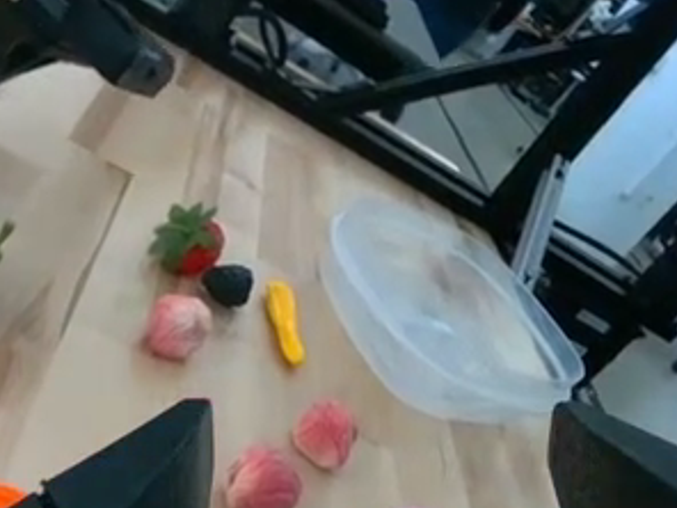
The depth at the surface at (387,319) is 449mm.
Out of the surface at (497,431) and the surface at (378,94), the one further from the camera is the surface at (378,94).
Along the camera's viewing axis, the surface at (53,28) is 299mm out.
